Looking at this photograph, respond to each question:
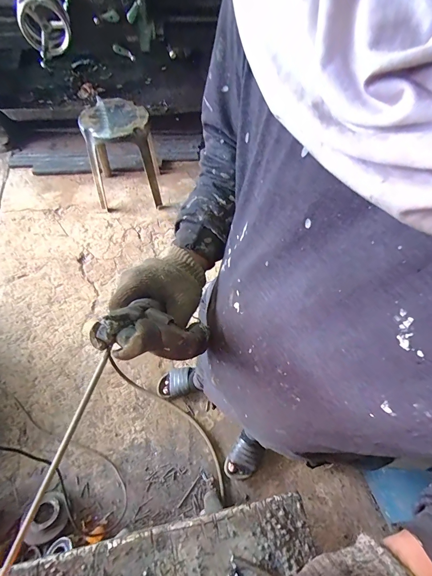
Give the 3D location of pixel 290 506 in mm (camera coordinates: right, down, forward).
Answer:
(70, 206, 285)

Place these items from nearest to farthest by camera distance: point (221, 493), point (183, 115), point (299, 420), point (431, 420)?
1. point (431, 420)
2. point (299, 420)
3. point (221, 493)
4. point (183, 115)

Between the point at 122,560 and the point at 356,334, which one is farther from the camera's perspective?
the point at 122,560

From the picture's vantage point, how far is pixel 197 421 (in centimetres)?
114.9

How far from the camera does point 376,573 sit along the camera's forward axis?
23.5 cm

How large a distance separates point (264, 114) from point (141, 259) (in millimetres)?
1386

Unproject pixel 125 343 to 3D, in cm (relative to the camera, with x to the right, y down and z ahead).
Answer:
(-5.9, 3.7, 19.8)

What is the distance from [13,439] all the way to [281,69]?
1.368 metres

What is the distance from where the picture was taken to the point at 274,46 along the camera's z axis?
18.1 cm

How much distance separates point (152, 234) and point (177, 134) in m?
0.841

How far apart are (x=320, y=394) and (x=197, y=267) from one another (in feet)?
0.651

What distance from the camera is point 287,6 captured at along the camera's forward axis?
0.169 meters

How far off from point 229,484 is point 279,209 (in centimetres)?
110.3

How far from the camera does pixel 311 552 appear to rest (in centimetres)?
27.1

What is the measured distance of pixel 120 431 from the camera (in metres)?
1.118

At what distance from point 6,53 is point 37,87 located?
0.942 ft

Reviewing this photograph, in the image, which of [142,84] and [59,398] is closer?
[59,398]

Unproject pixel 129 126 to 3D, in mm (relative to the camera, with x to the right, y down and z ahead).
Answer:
(-395, -735, 1377)

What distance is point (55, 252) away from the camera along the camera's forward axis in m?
1.491

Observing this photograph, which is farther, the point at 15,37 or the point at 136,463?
the point at 15,37

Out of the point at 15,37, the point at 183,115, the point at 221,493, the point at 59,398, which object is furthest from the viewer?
the point at 183,115

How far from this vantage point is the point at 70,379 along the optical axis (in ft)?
3.953

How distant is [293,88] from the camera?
17.4cm
